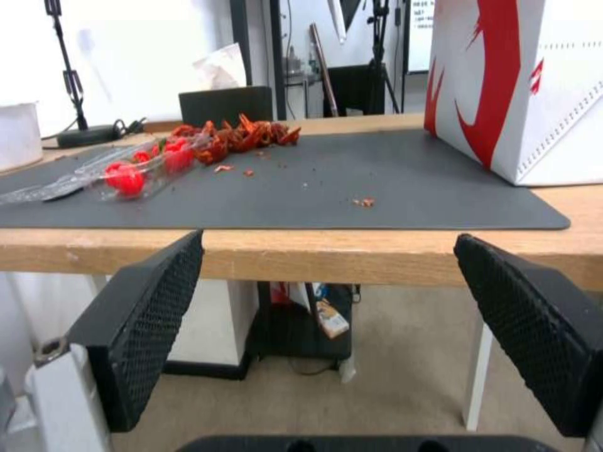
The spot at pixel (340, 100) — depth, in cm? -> 268.5 centimeters
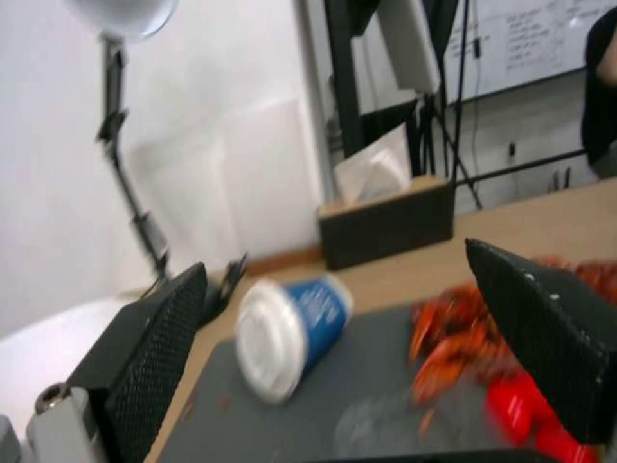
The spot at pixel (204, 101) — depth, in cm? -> 60.1 centimeters
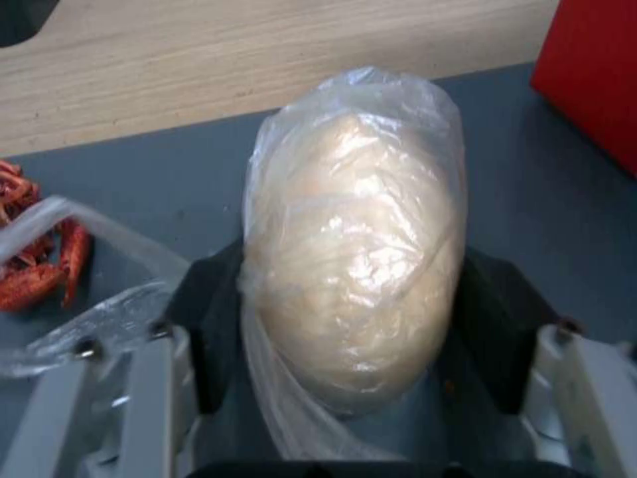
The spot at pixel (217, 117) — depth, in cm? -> 19.6 centimeters
